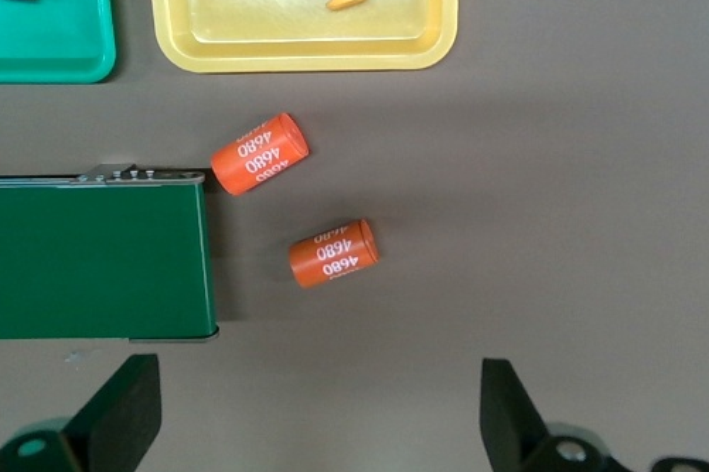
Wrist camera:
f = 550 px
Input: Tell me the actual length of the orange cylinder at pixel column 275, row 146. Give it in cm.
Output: 8.6cm
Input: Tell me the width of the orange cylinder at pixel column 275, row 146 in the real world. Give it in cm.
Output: 4.2cm
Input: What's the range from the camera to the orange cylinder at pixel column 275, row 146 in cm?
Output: 49.5cm
